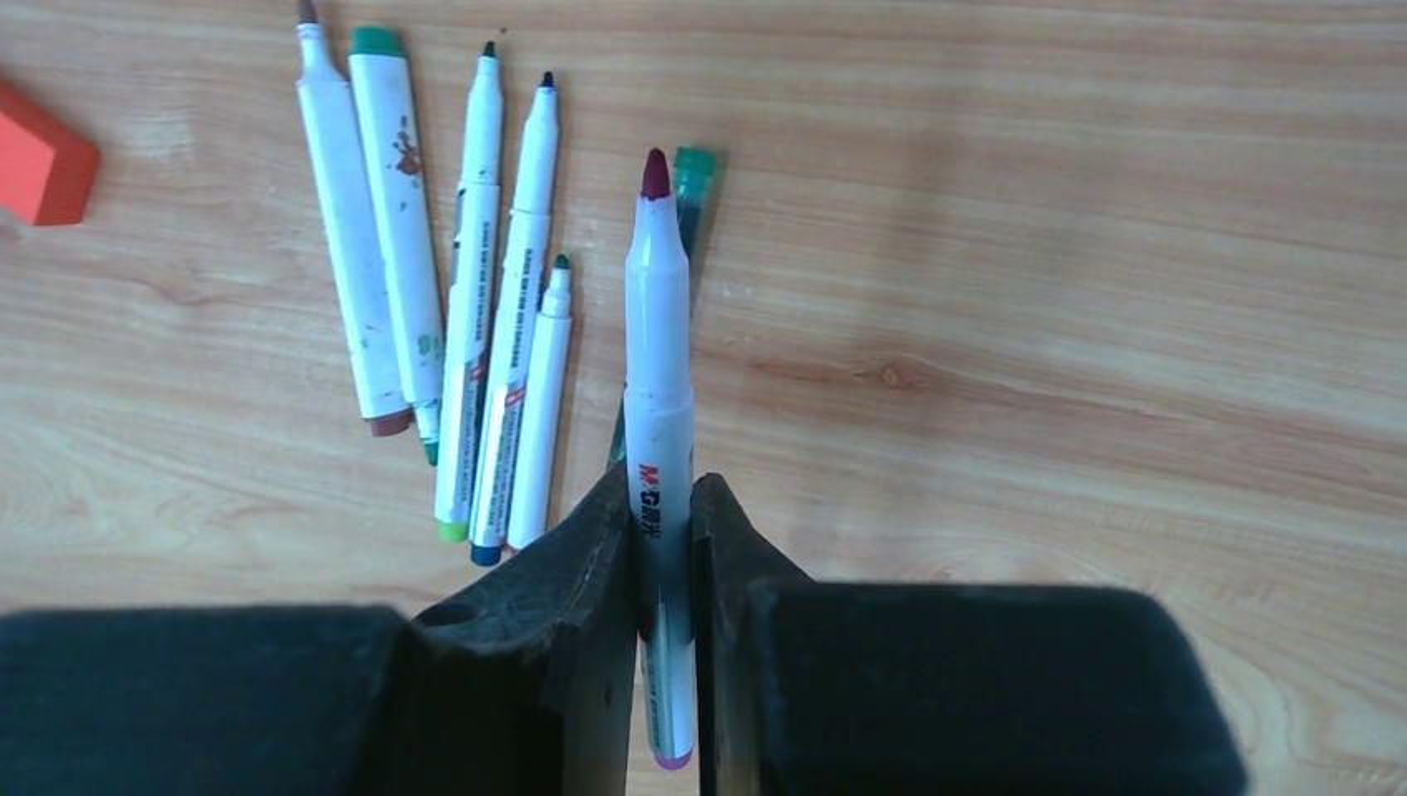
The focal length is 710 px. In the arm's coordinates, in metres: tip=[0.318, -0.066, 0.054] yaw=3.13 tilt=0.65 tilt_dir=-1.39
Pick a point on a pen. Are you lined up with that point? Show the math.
Pen: at (477, 199)
Where the gripper would land if lowered vertically: (698, 425)
Error right in the image: about -0.053 m
Error up in the image: about 0.058 m
Image right, in the arm's axes = (cos(yaw), sin(yaw)) = (cos(3.13), sin(3.13)) = (-1.000, 0.012)
Image up, in the arm's axes = (-sin(yaw), cos(yaw)) = (-0.012, -1.000)
Move = error right * image right + error up * image up = -0.053 * (-1.000, 0.012) + 0.058 * (-0.012, -1.000) = (0.052, -0.059) m
Target = tip + move = (0.318, -0.066) + (0.052, -0.059) = (0.370, -0.125) m
Distance to move = sqrt(0.052^2 + (-0.059)^2) = 0.079 m
Lined up (within 0.02 m)? 0.079 >= 0.02, so no
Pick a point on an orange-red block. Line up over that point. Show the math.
Orange-red block: at (45, 153)
Where the gripper would land if lowered vertically: (698, 425)
Error right in the image: about -0.174 m
Error up in the image: about 0.073 m
Image right, in the arm's axes = (cos(yaw), sin(yaw)) = (cos(3.13), sin(3.13)) = (-1.000, 0.012)
Image up, in the arm's axes = (-sin(yaw), cos(yaw)) = (-0.012, -1.000)
Move = error right * image right + error up * image up = -0.174 * (-1.000, 0.012) + 0.073 * (-0.012, -1.000) = (0.173, -0.075) m
Target = tip + move = (0.318, -0.066) + (0.173, -0.075) = (0.491, -0.141) m
Distance to move = sqrt(0.173^2 + (-0.075)^2) = 0.189 m
Lined up already (within 0.02 m)? 0.189 >= 0.02, so no
